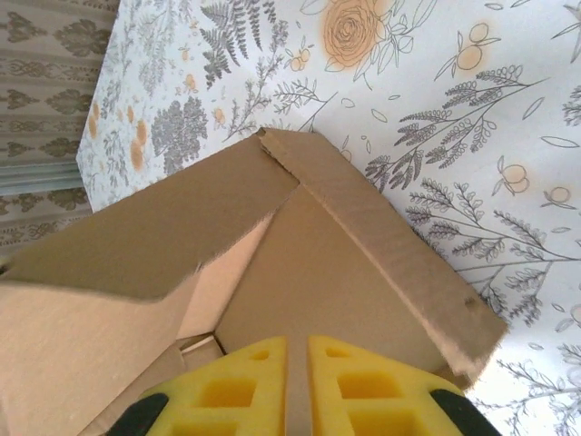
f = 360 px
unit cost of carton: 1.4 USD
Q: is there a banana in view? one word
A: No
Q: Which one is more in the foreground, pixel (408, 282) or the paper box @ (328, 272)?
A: pixel (408, 282)
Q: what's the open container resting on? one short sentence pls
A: The open cardboard box is resting on a white cloth with a floral and leaf print.
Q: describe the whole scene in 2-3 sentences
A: An open brown cardboard box sits on a white fabric printed with grey leaves and orange flowers. Two yellow gripper fingers reach in from the bottom edge, in front of the box. A beige and brown patterned fabric shows in the top left corner.
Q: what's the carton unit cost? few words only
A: 1.4 USD
